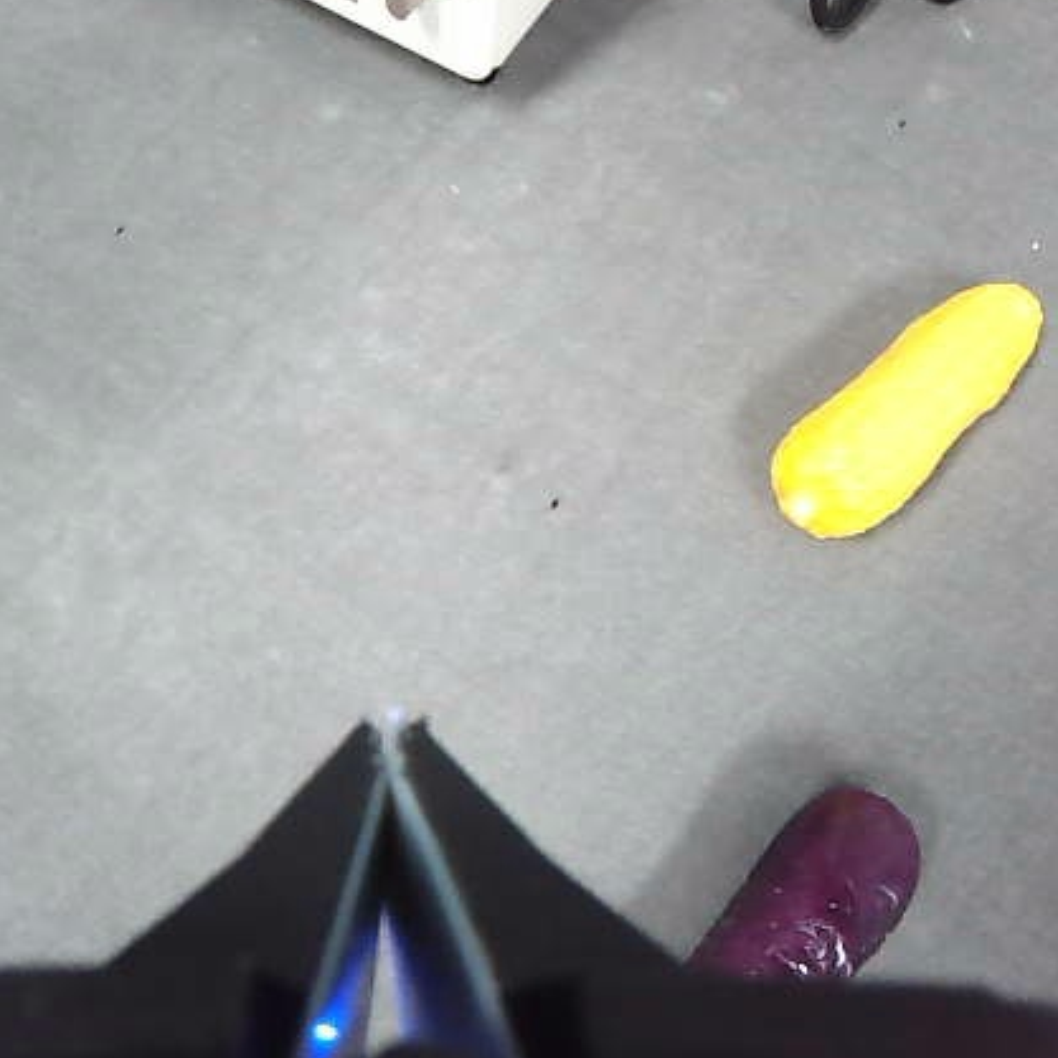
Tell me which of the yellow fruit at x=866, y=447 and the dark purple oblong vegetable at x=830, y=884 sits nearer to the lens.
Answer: dark purple oblong vegetable
